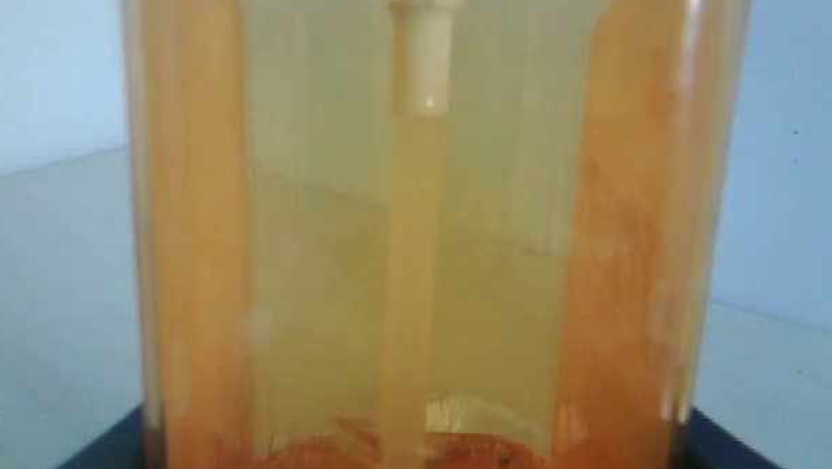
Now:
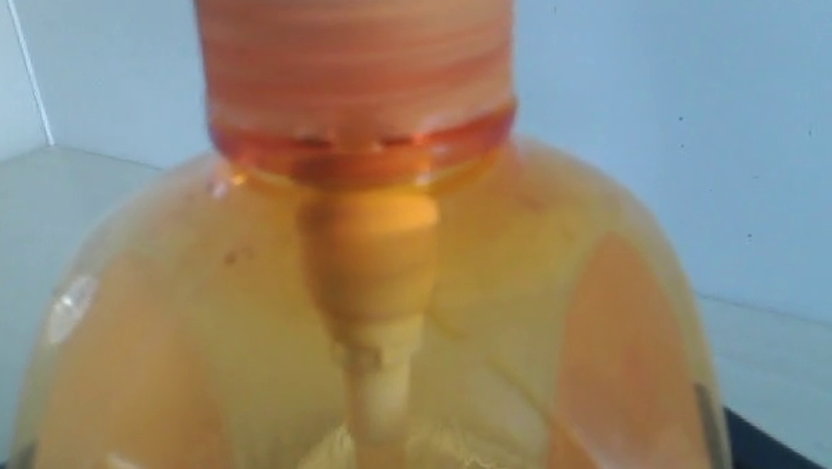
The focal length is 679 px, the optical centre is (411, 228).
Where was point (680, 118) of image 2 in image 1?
[798, 137]
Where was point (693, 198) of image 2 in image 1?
[807, 225]
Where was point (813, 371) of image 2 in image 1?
out of view
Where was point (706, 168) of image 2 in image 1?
[825, 192]
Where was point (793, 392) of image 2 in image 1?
out of view
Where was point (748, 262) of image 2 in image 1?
out of view
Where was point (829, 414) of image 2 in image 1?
out of view
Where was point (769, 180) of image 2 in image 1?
out of view
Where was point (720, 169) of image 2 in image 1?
out of view
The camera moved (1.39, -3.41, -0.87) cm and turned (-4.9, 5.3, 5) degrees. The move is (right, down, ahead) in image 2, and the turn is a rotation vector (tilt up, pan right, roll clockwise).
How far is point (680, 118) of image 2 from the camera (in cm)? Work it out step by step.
In image 1: (798, 137)
Lens distortion: small
Corrected for the turn = (798, 137) rotated by (4.9, -5.3, -5) degrees = (713, 53)
Disparity in y = 53 − 118 = -65 px
Pixels from centre = 53 − 228 = -175 px
Depth = (focal length × move down − pixels from centre × move ahead) ÷ disparity = (679 × (-3.41) − (-175) × (-0.87)) ÷ (-65) = (-2315.39 − 152.25) ÷ (-65) = -2467.64 ÷ (-65) = 38.0 cm
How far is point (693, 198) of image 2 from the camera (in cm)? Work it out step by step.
In image 1: (807, 225)
Lens distortion: small
Corrected for the turn = (807, 225) rotated by (4.9, -5.3, -5) degrees = (725, 138)
Disparity in y = 138 − 198 = -60 px
Pixels from centre = 138 − 228 = -90 px
Depth = (focal length × move down − pixels from centre × move ahead) ÷ disparity = (679 × (-3.41) − (-90) × (-0.87)) ÷ (-60) = (-2315.39 − 78.3) ÷ (-60) = -2393.69 ÷ (-60) = 39.9 cm
